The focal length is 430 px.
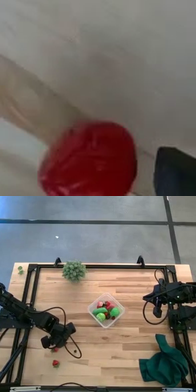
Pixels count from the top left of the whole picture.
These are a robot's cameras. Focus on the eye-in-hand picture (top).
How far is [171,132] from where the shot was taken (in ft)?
0.411

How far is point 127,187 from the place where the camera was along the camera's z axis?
0.109m

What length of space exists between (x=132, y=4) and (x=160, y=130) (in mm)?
36

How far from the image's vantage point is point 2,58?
124 millimetres

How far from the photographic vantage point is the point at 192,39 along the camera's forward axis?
12.5 centimetres

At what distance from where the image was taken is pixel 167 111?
12.5 centimetres

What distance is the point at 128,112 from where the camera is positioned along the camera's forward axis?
12.5 centimetres

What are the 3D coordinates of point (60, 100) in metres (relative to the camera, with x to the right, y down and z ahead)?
(-0.011, 0.001, 0.124)

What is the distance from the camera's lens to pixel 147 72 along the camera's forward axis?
125mm

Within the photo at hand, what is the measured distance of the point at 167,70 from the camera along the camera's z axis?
125 mm

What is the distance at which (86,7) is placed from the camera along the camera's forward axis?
0.405ft

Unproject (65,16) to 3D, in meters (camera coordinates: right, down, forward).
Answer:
(-0.010, -0.023, 0.124)

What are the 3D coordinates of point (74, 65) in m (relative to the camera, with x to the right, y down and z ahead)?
(-0.007, -0.009, 0.124)
